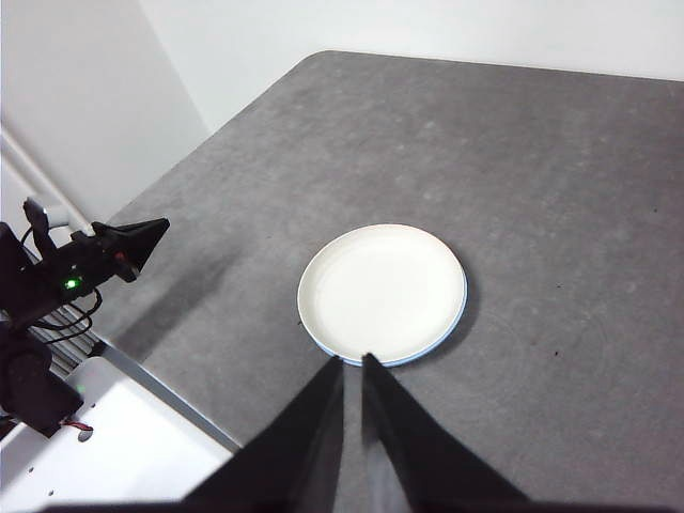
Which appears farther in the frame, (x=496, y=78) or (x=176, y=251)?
(x=496, y=78)

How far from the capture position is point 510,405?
0.47m

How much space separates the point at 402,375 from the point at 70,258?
393 mm

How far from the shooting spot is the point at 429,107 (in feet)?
2.79

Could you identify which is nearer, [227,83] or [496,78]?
[496,78]

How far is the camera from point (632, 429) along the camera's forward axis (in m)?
0.43

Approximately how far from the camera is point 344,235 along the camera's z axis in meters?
0.66

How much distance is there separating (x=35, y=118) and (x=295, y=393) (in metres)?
1.17

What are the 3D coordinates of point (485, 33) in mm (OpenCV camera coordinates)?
(241, -396, 865)

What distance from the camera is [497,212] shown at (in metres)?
0.65

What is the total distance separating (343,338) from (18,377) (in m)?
0.35

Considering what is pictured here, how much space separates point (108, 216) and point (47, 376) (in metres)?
1.07

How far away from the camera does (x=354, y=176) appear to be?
77.3cm

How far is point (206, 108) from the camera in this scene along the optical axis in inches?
62.34

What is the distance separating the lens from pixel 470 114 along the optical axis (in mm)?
804

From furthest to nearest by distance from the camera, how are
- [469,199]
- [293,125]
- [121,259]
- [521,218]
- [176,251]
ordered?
[293,125] → [176,251] → [469,199] → [521,218] → [121,259]

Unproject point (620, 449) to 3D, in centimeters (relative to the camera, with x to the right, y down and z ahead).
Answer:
(23.7, 17.1, 42.6)

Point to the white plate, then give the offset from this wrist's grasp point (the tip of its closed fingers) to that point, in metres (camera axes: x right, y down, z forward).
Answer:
(378,290), offset (0.034, 0.014, 0.476)

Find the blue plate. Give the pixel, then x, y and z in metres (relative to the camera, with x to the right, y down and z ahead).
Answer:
(454,321), at (0.116, 0.073, 0.535)
